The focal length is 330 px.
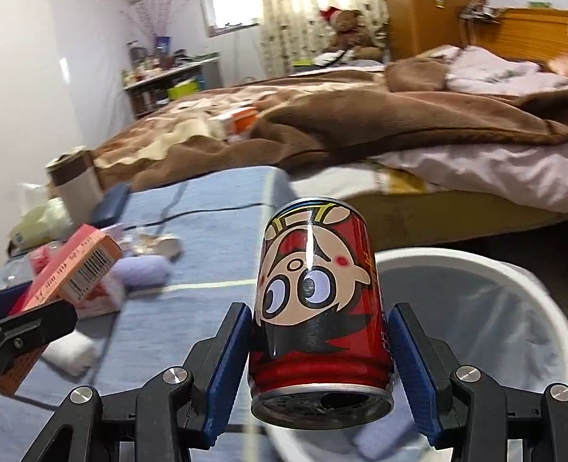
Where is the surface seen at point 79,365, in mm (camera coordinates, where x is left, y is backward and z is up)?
(197, -250, -125)

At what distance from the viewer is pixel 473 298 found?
267 millimetres

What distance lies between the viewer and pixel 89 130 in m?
1.879

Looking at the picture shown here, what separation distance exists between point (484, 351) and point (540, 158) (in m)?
0.536

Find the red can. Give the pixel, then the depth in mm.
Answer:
(319, 308), 100 mm

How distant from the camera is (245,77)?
2.578m

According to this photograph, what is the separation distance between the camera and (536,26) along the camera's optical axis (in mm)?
947

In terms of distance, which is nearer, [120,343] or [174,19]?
[120,343]

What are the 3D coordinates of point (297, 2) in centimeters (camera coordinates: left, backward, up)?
(-6.4, -217.2, 180.9)

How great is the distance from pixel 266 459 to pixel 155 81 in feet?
9.039

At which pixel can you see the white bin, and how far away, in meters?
(555, 313), 0.188 meters

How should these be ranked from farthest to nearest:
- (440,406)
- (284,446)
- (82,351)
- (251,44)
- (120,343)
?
(251,44) → (120,343) → (82,351) → (284,446) → (440,406)

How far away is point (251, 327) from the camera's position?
11.2 centimetres

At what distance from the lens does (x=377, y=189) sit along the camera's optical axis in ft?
2.161

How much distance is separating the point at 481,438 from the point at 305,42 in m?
2.791

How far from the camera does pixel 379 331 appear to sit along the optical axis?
3.96 inches

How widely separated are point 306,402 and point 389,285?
0.226 meters

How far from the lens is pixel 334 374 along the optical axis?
88 millimetres

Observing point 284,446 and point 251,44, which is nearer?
point 284,446
